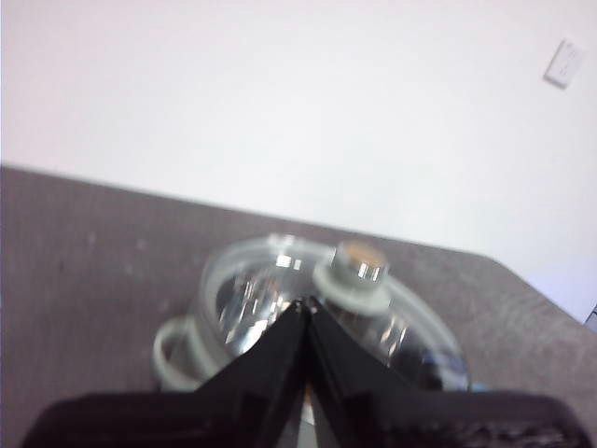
The lid at column 254, row 279 is to the right of the end effector, true?

no

Ignoring left-right and up-down, how far ahead of the fingers along the tool axis is the lid at column 254, row 279? (in cm)

The lid at column 254, row 279: 23.2 cm.

